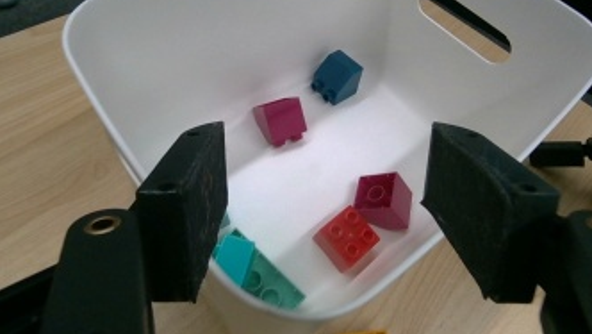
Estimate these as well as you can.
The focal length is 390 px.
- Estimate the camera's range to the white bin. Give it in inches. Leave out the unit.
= 9.8
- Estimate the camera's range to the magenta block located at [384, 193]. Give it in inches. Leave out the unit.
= 10.8
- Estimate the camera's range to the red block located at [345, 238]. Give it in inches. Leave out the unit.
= 10.3
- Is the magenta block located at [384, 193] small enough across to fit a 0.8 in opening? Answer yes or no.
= No.
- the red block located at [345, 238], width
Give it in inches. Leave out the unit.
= 1.3
